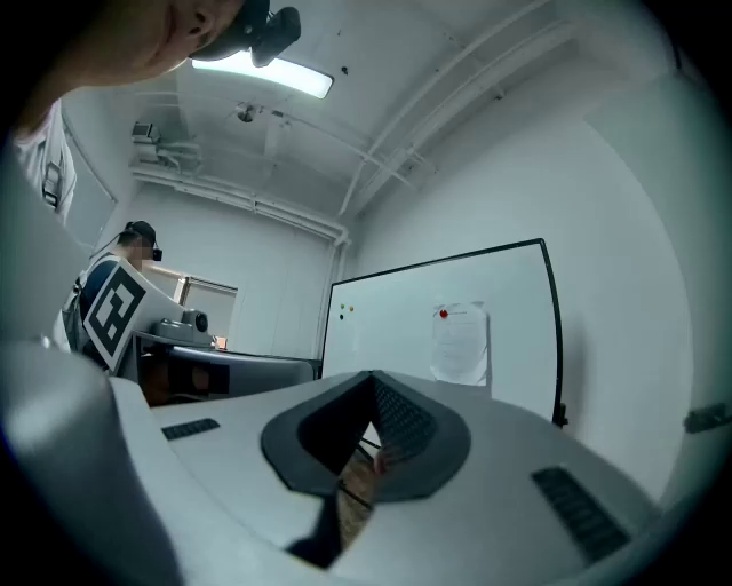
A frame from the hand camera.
> Does the point at (252, 211) lie farther from the camera than the point at (491, 200)?
Yep.
> camera to the point at (272, 223) longer than camera to the point at (309, 140)?
Yep.
> how far is the point at (493, 378) from the point at (327, 173) in real life
Report lengths in metres. Just the number.
2.83
> whats closer to the camera the point at (493, 378) or the point at (334, 303)
point at (493, 378)
> What's the depth of the point at (327, 173) in this frame, in metres? Just the number.
2.23
> If I drew a straight line from the point at (334, 303) to the point at (491, 200), how long would it be, in metres? Just the number.
1.34
